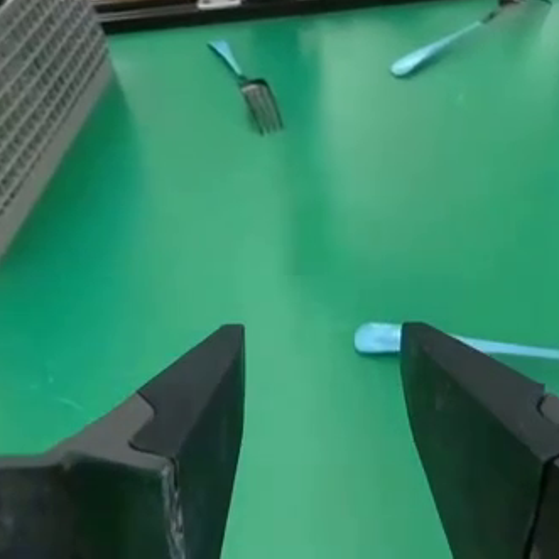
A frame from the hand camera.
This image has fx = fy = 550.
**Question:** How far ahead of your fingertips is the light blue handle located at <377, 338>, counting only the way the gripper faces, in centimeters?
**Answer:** 19 cm or so.

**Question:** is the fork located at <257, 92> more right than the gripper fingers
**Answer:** no

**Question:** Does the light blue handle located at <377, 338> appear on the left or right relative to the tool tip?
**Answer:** It's right for the light blue handle located at <377, 338>.

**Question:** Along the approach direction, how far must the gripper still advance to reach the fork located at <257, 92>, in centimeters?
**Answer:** Still 42 cm.

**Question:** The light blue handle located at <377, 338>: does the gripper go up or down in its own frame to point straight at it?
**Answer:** In the gripper's own frame, pointing straight at the light blue handle located at <377, 338> requires the gripper to move down.

